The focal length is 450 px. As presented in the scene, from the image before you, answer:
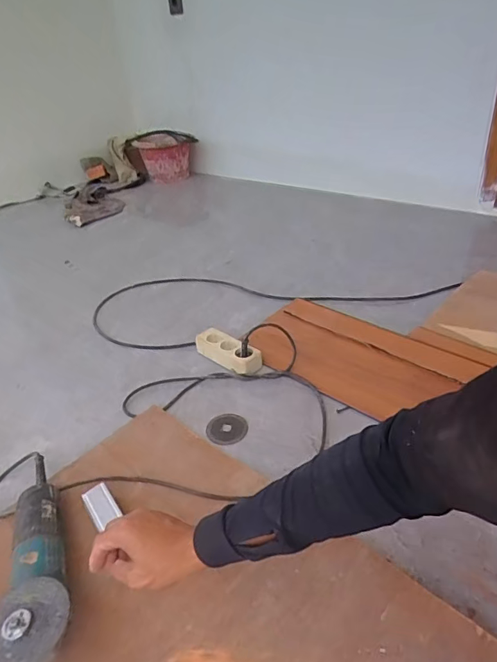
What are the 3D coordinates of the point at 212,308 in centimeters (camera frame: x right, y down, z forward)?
(-9.7, -6.2, 122.5)

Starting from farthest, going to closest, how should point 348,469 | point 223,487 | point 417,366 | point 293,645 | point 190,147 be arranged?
point 190,147
point 417,366
point 223,487
point 293,645
point 348,469

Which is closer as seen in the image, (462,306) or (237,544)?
(237,544)

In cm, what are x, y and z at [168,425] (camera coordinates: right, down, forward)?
(-14.4, 17.1, 81.0)

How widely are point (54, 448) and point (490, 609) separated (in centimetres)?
71.1

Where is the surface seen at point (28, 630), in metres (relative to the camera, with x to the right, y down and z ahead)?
(-0.225, 0.308, 0.459)

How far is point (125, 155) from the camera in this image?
2.49 metres

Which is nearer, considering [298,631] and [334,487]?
[334,487]

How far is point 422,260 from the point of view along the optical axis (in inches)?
53.98

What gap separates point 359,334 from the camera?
98.6cm

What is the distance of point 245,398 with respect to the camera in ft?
2.91

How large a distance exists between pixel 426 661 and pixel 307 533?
0.735ft

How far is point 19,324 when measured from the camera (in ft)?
4.01

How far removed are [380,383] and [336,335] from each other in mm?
180

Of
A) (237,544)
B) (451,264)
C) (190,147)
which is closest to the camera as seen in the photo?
(237,544)

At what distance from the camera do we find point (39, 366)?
3.439ft

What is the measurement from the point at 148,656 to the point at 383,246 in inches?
46.28

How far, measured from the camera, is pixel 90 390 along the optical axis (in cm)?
94.6

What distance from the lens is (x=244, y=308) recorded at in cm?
117.6

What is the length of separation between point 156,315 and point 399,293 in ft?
2.43

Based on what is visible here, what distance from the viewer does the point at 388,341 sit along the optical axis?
93.6 cm

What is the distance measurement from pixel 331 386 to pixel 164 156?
184.1 centimetres
